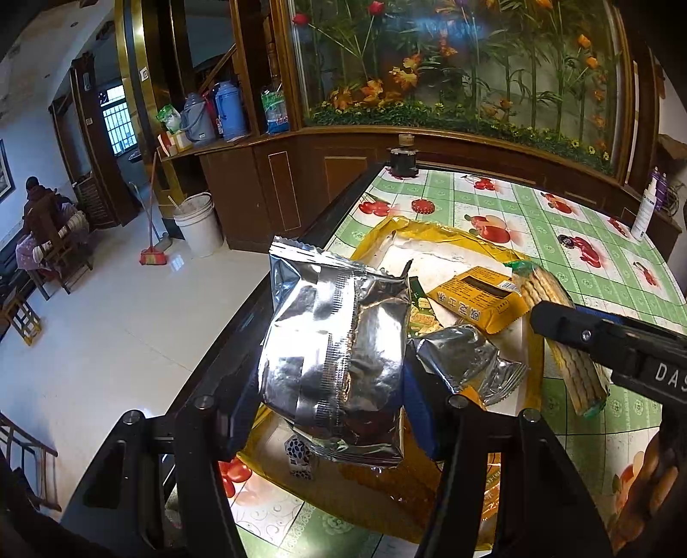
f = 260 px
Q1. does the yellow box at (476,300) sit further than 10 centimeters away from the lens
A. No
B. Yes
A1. B

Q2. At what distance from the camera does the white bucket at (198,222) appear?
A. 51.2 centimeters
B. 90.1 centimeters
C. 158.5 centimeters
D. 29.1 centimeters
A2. C

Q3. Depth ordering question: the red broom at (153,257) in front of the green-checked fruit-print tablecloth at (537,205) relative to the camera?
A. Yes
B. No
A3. B

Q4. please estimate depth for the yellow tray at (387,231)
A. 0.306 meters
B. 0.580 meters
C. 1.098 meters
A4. A

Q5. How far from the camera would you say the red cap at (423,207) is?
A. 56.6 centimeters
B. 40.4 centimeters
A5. B

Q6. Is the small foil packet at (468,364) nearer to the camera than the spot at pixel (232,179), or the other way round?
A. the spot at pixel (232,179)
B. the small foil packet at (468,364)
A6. B

